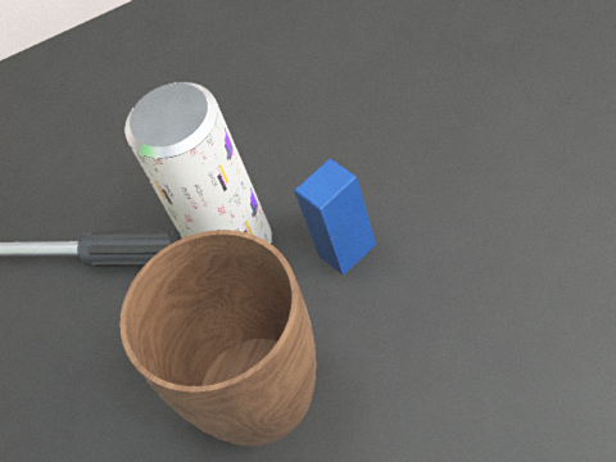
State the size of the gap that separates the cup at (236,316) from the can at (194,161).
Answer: 32 mm
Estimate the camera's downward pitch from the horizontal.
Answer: 54°
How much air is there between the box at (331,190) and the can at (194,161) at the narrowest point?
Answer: 32 mm
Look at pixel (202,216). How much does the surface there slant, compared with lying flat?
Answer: 90°
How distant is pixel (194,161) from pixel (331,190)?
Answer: 82 mm
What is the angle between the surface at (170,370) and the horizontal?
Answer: 82°
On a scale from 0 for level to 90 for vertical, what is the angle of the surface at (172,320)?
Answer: 84°
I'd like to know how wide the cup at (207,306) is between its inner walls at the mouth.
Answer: 88 mm
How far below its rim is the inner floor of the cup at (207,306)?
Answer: 97 mm
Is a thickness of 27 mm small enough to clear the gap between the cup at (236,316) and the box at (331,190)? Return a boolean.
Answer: true
